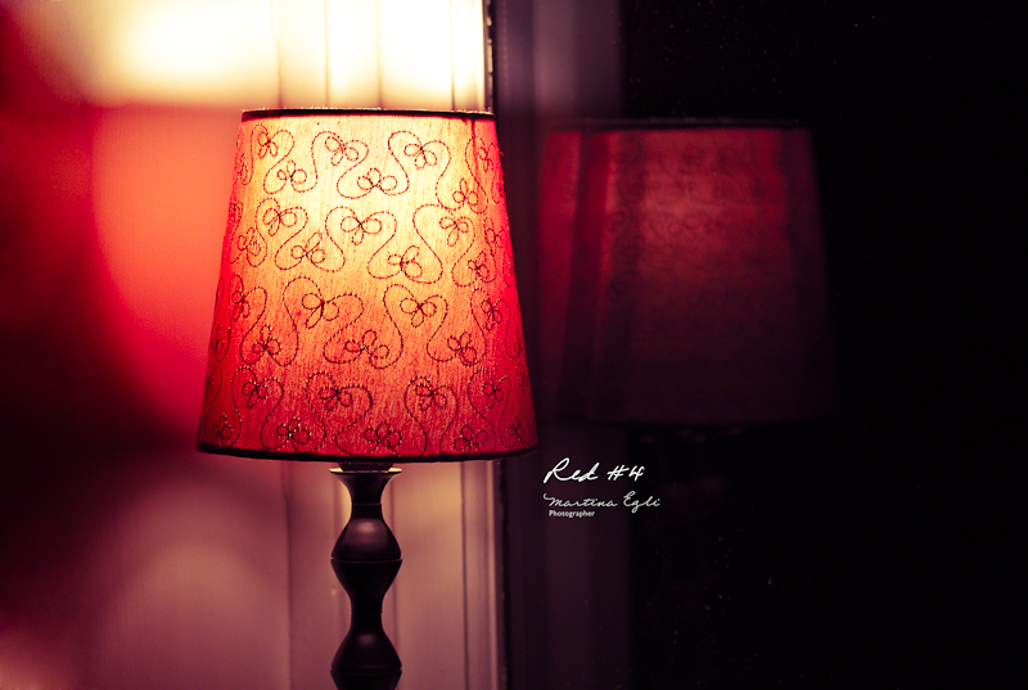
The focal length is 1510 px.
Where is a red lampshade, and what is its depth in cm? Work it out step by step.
Pixel: (368, 293)
Opposite edges: (365, 111), (370, 458)
Span in pixels = sqrt((370 - 365)^2 + (458 - 111)^2) = 347 px
Real span ≈ 20.5 cm
Distance from the camera = focal length * real span / span in pixels = 1510 * 20.5 / 347 = 89.2 cm
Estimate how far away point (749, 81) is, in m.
0.995
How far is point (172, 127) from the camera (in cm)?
107.5
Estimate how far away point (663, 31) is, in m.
1.029
